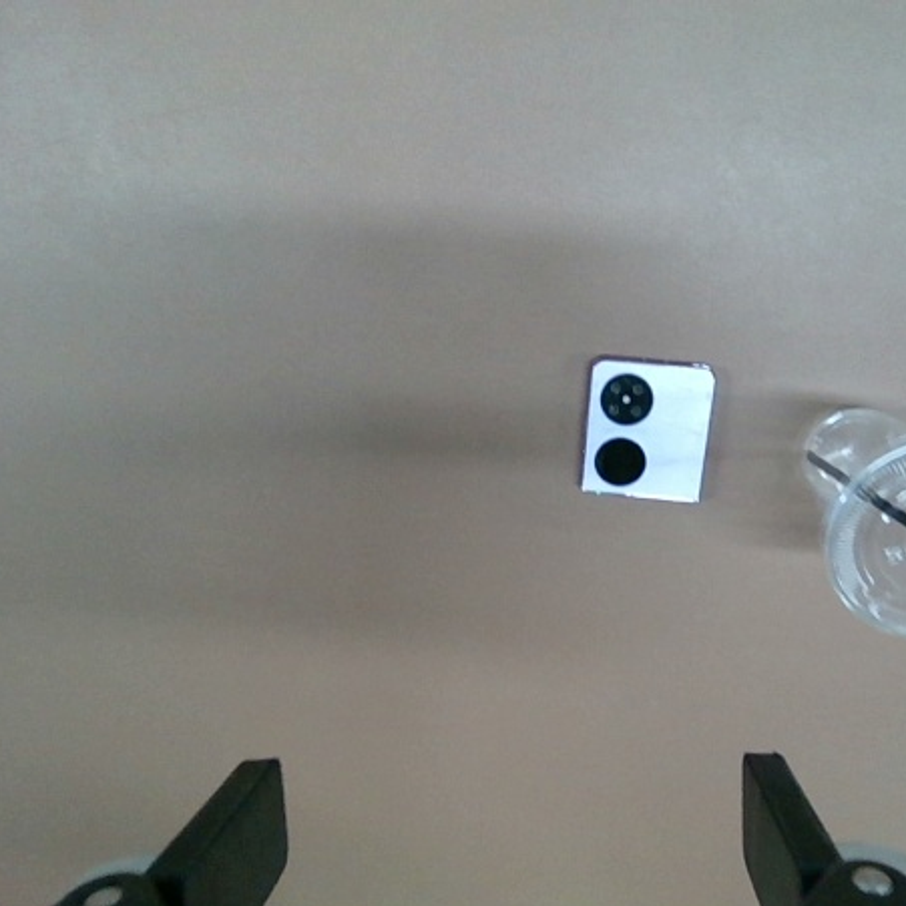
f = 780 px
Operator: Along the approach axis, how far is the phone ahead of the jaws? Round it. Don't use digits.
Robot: thirty-three centimetres
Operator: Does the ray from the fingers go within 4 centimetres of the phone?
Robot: no
